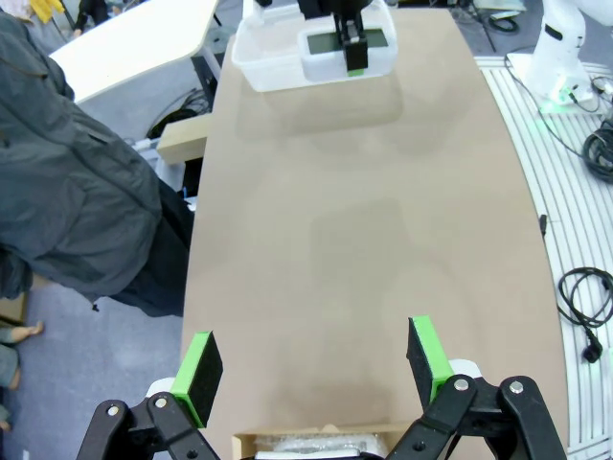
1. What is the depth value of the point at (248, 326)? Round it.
20 in
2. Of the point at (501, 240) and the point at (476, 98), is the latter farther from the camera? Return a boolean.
true
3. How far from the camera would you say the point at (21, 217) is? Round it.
17 in
